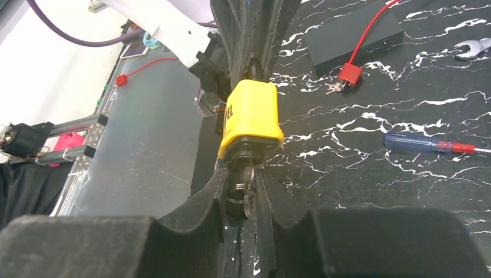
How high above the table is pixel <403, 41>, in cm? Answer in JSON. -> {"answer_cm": 0.0}
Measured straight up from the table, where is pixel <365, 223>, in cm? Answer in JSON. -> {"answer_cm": 35.1}
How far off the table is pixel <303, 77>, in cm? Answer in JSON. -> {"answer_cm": 0.0}
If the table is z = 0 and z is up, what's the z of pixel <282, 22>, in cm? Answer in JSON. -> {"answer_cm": 30.2}
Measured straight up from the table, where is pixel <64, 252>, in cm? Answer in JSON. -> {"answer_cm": 37.1}
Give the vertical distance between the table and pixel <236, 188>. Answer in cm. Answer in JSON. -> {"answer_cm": 27.5}
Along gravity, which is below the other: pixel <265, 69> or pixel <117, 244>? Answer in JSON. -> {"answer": "pixel <265, 69>"}
